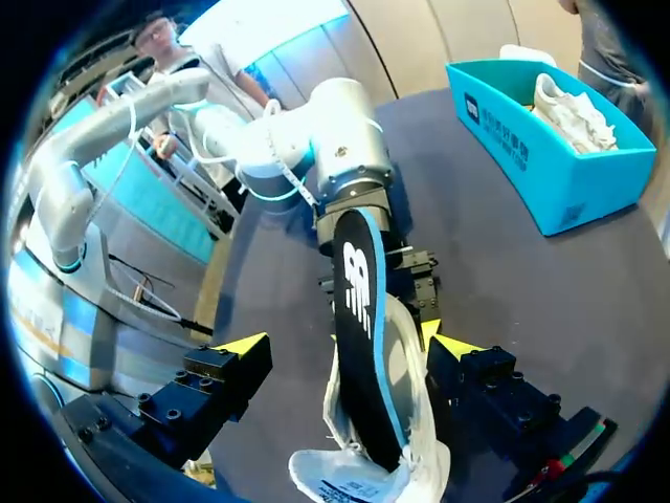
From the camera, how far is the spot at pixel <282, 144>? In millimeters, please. 242 millimeters
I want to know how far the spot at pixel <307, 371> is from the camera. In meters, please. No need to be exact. 0.28 meters
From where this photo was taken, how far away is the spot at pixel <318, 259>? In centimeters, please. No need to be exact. 37 centimeters
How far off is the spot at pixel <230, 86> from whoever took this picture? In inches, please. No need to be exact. 23 inches
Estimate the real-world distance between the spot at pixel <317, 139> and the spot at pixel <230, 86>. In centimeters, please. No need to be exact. 79 centimeters
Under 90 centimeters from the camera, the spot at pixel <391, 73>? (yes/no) no
